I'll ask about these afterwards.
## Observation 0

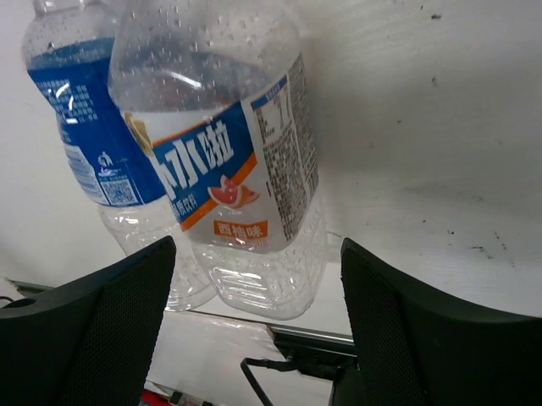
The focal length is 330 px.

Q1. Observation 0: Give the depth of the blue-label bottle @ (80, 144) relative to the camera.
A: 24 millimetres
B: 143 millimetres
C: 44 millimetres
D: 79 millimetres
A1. B: 143 millimetres

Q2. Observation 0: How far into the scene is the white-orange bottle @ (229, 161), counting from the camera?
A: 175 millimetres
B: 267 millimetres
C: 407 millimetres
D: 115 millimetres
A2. D: 115 millimetres

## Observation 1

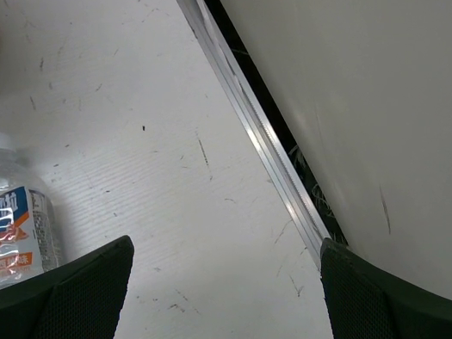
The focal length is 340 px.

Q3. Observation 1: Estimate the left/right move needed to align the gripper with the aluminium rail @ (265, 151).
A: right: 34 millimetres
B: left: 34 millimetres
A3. A: right: 34 millimetres

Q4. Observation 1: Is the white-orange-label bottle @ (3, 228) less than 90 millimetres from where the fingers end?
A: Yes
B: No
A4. B: No

